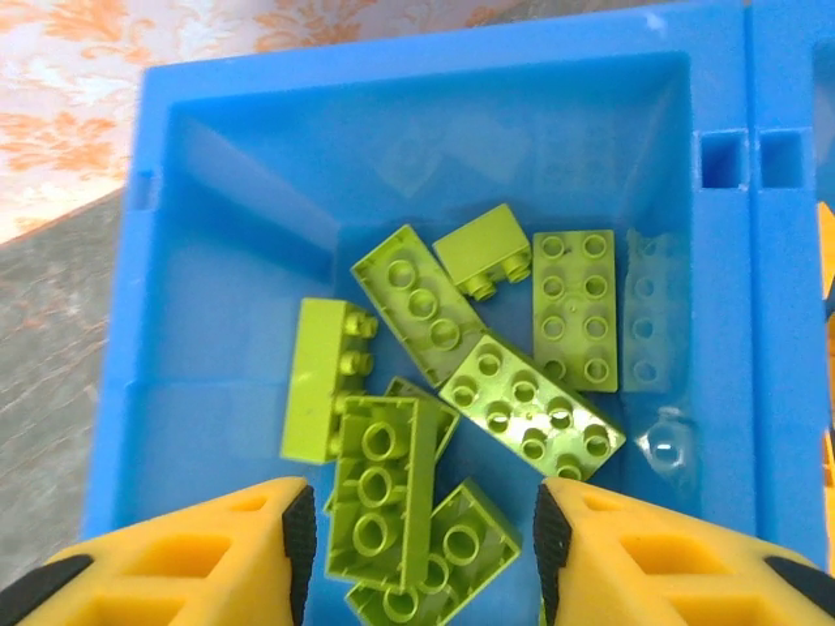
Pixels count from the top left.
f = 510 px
Prompt: Tell me how to nudge the arm so it's aiming right at the blue bin @ column 279, row 163. (in mm) Positive means right and up.
Response: -49, 42

Prompt: Please find the distance between the green lego @ column 576, row 320 and the gripper's fingertips. (in mm)
Response: 126

Prompt: Right or left: which way to slide the gripper toward the green brick @ column 332, row 359?
Response: left

Prompt: Please report the distance between the lens and the blue bin @ column 279, row 163. (in mm)
Response: 171

Prompt: Robot self-check: advance 80 millimeters in gripper direction; still short of the green brick @ column 332, row 359? True or false?
Response: true

